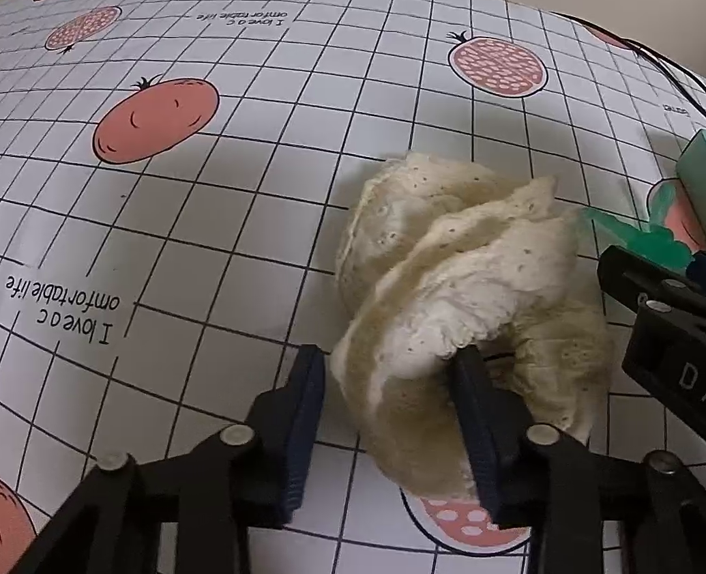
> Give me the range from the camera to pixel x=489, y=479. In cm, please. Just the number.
7
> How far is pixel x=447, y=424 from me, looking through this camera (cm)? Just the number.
11
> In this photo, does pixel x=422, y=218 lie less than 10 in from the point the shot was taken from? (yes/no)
Yes.
